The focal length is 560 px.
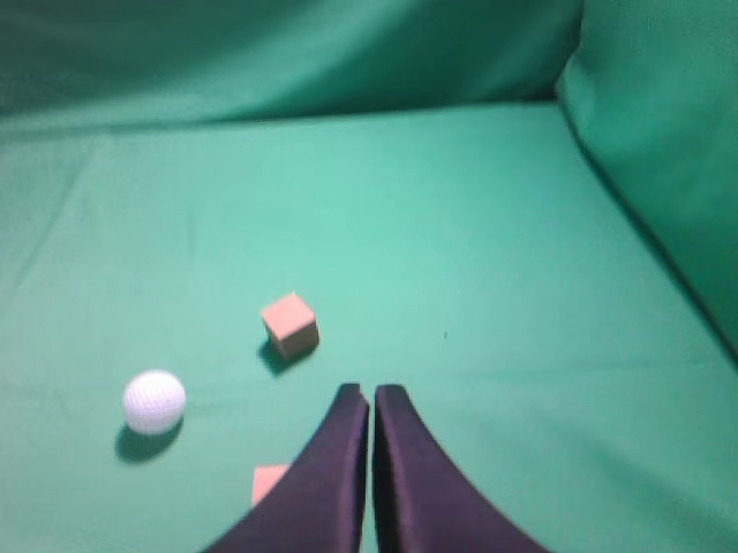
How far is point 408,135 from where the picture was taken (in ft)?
2.026

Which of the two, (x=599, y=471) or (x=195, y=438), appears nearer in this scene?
(x=599, y=471)

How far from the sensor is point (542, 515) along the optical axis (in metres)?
0.328

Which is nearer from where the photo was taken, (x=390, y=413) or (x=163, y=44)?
(x=390, y=413)

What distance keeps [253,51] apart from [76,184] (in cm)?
24.1

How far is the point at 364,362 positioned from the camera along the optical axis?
0.412 m

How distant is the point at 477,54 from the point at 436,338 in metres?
0.356

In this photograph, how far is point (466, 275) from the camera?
46.3 centimetres

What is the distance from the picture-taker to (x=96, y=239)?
536 millimetres

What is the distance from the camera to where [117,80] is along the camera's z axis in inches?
26.64

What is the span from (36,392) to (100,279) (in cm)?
11.3

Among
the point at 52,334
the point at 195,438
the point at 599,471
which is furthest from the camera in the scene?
the point at 52,334

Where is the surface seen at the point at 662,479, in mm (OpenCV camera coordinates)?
(171, 132, 336)

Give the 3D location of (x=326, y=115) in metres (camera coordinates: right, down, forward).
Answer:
(-0.054, -0.168, 0.679)

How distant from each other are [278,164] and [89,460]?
334 millimetres

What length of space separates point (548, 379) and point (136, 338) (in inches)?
12.24

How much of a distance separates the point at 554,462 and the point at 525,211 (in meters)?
0.236

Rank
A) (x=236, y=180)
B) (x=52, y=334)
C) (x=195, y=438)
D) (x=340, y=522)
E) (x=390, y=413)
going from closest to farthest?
(x=340, y=522), (x=390, y=413), (x=195, y=438), (x=52, y=334), (x=236, y=180)

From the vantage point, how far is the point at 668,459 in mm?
344

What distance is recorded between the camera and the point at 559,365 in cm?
39.6

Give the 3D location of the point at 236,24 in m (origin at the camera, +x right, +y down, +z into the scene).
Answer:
(-0.148, -0.255, 0.628)

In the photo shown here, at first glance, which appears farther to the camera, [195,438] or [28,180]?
[28,180]

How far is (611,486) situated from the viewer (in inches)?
13.22
